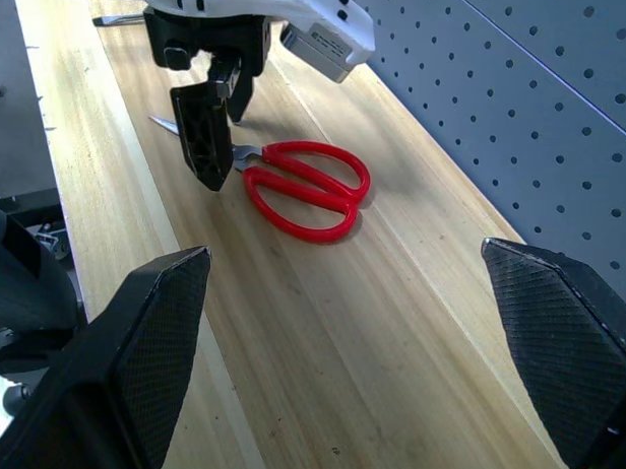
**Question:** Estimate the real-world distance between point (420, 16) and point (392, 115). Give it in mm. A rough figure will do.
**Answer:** 85 millimetres

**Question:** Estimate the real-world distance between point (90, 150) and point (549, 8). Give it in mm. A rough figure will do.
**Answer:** 312 millimetres

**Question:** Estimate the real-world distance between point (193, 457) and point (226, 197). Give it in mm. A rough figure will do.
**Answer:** 153 millimetres

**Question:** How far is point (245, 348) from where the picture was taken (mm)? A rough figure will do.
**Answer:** 207 millimetres

